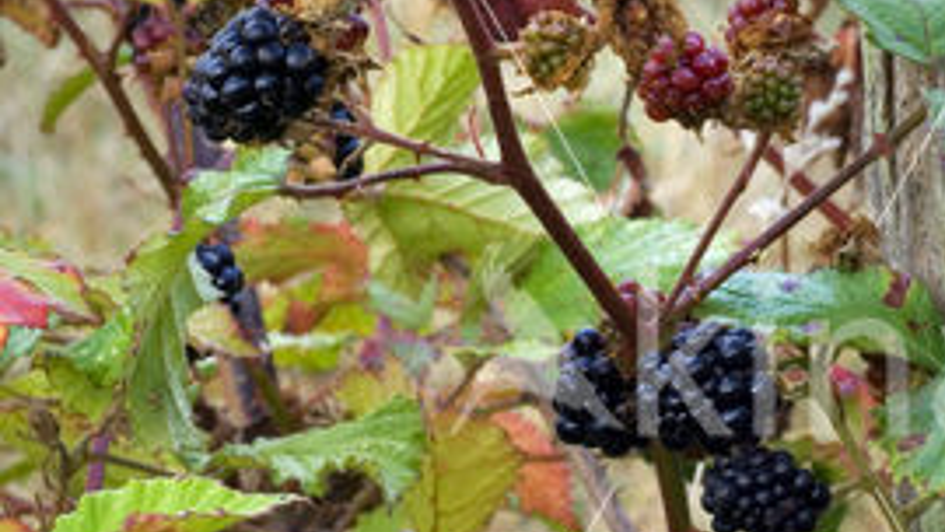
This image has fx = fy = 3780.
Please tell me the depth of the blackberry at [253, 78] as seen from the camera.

51.4 cm

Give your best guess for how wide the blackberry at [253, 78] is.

1.6 cm

